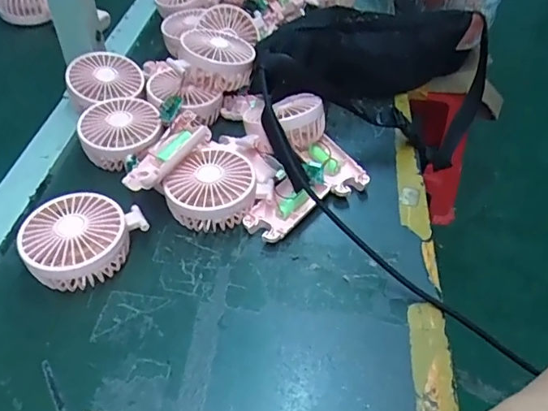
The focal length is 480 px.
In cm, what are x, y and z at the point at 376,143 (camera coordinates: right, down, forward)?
(12.2, -7.4, 57.4)

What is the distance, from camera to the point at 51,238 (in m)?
0.404

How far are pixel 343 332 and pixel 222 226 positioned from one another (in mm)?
155

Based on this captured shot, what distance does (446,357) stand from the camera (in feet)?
1.238

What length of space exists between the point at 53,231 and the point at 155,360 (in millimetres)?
141

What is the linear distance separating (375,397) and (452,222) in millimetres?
1330

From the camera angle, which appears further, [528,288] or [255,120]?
[528,288]

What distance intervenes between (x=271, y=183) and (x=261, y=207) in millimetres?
26

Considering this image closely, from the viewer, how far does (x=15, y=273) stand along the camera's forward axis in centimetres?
43.2

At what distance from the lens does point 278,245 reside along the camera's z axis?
0.454 metres

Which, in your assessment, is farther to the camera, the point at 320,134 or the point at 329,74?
the point at 329,74

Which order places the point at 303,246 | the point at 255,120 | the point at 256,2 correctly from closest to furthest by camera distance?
the point at 303,246 < the point at 255,120 < the point at 256,2

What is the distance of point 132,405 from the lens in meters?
0.349

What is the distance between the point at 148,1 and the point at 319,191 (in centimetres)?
51.2

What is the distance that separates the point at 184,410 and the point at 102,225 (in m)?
0.170

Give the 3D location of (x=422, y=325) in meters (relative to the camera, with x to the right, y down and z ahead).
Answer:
(0.122, 0.098, 0.396)

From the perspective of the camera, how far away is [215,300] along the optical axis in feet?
1.357

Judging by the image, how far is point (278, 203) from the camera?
1.539 feet

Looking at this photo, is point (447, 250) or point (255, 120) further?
point (447, 250)

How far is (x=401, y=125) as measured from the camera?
0.538 metres

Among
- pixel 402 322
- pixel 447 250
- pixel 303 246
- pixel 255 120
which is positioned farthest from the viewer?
pixel 447 250

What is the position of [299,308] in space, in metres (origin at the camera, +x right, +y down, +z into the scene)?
(0.022, 0.087, 0.406)

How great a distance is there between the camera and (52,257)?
0.393m
